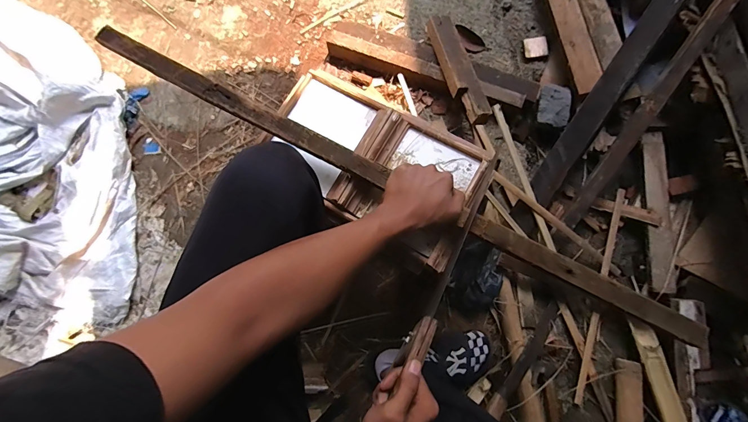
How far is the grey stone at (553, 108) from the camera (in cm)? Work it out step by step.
Opposite edges: (553, 84), (554, 127)
Real span ≈ 10.7 cm
Span in the image = sqrt((554 - 553)^2 + (127 - 84)^2) = 43 px
Focal length ≈ 340 px
Depth = focal length * real span / span in the image = 340 * 10.7 / 43 = 84.6 cm
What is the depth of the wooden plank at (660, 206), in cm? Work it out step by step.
Opposite edges: (655, 131), (665, 292)
Real span ≈ 36.1 cm
Span in the image = sqrt((665 - 655)^2 + (292 - 131)^2) = 161 px
Depth = focal length * real span / span in the image = 340 * 36.1 / 161 = 76.2 cm
